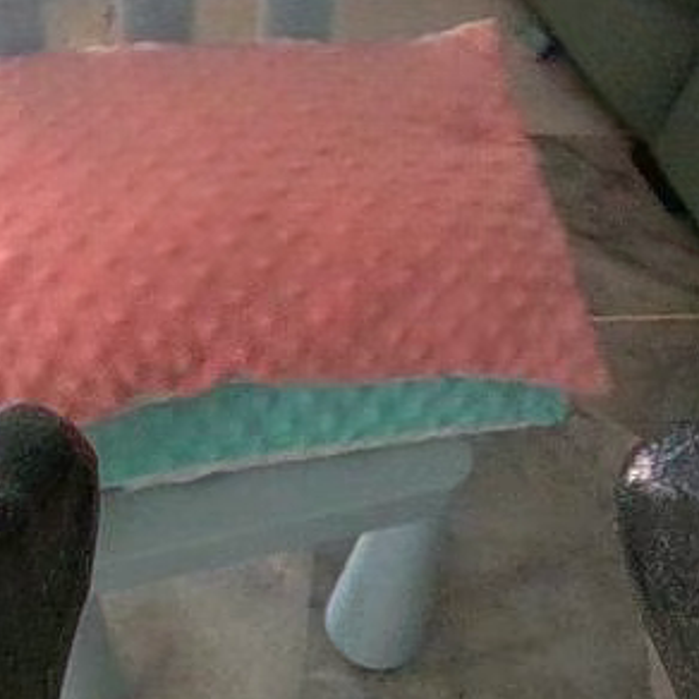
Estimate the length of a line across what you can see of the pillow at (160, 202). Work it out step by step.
Real size ≈ 24.1 cm
Edge pixels: (133, 49), (209, 473)
Size in the image = √((209 − 133)² + (473 − 49)²) = 431 px
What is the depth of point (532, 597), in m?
0.879
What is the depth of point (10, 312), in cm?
44.9
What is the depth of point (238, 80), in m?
0.535
